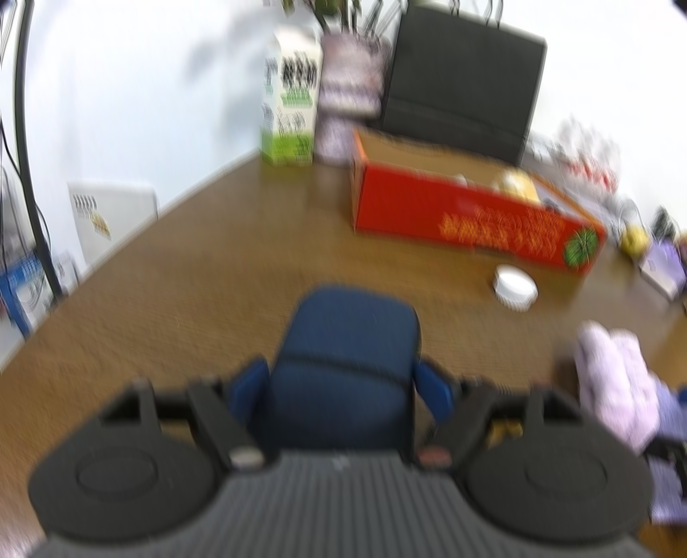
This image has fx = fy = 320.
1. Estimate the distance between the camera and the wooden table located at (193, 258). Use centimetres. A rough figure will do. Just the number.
24
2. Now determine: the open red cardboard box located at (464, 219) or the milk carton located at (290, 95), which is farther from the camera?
milk carton
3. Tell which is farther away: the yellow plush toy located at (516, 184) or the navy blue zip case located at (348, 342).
yellow plush toy
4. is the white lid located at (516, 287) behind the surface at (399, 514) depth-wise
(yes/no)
Yes
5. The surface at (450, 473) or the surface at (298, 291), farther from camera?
surface at (298, 291)
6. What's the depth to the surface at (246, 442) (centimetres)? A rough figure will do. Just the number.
7
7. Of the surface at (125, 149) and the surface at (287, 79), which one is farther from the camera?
surface at (125, 149)
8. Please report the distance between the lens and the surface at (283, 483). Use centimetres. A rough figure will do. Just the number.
5
